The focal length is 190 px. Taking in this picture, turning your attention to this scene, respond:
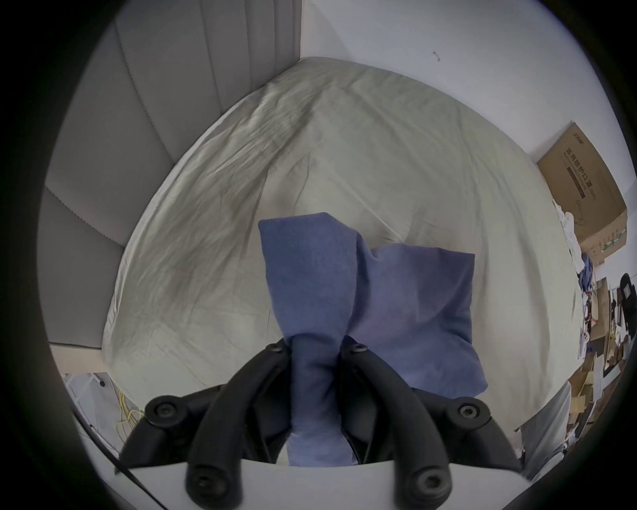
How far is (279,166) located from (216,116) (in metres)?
0.234

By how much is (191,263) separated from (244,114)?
1.013ft

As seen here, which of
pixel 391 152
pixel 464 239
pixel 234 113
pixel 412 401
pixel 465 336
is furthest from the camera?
pixel 234 113

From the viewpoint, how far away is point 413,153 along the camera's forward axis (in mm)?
273

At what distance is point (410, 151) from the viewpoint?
0.274 metres

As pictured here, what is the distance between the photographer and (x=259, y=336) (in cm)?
16.3

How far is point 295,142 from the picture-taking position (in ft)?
0.840

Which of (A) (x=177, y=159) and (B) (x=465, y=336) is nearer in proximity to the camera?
(B) (x=465, y=336)

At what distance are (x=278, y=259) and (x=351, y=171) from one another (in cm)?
19.5

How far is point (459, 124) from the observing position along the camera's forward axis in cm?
37.4

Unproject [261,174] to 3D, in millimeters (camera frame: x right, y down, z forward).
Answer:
(-77, -109, 230)

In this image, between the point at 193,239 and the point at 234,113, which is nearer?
the point at 193,239

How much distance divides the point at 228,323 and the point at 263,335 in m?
0.038

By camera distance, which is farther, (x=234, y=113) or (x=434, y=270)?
(x=234, y=113)

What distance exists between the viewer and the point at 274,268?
10.3cm

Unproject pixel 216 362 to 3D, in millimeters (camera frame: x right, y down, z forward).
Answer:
(-102, 106, 149)

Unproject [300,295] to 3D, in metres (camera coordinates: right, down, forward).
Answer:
(-0.010, 0.022, 0.102)

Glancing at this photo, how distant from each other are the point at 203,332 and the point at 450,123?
2.315ft

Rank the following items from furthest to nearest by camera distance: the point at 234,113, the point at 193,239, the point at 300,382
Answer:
the point at 234,113 > the point at 193,239 > the point at 300,382

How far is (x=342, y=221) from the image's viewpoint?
0.214 meters

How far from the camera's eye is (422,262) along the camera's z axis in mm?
156

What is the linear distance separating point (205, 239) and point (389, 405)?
0.736 ft

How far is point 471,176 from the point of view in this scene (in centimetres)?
27.9
